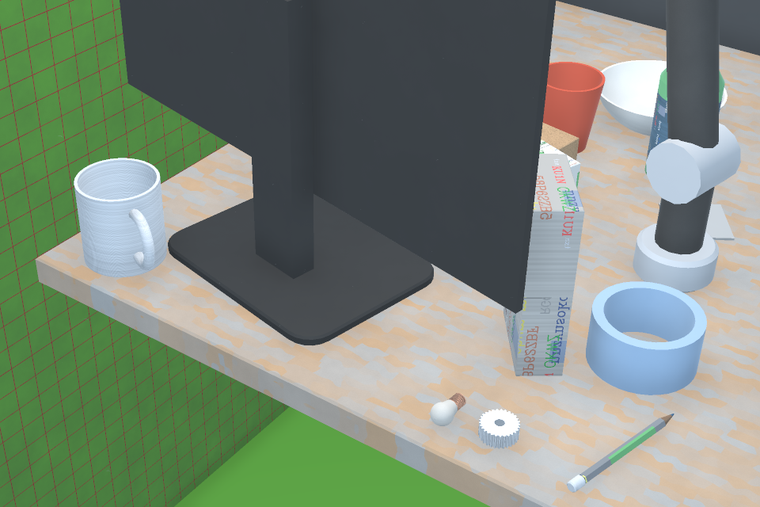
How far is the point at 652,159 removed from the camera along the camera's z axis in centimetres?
109.1

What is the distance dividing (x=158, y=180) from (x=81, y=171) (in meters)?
0.074

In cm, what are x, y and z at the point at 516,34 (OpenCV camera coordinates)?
(9.4, -15.0, 84.3)

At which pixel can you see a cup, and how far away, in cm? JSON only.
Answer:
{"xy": [572, 104], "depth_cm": 130.3}

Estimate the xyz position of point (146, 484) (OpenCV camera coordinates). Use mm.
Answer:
(-387, 382, 2030)

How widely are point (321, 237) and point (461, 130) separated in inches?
11.72

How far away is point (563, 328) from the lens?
1005mm

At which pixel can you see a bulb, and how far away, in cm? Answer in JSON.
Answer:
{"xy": [446, 409], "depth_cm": 96.9}

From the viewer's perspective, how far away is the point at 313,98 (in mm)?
1043

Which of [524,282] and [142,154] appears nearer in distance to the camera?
[524,282]

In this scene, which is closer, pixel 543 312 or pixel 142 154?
pixel 543 312

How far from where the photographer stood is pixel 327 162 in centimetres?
106.3

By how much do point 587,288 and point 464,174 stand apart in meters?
0.257

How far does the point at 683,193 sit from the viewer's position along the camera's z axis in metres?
1.080

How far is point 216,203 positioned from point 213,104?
0.125 meters

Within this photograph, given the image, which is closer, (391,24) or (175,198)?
(391,24)

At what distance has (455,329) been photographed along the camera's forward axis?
3.556 ft

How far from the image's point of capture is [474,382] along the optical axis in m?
1.026

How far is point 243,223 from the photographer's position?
1202 mm
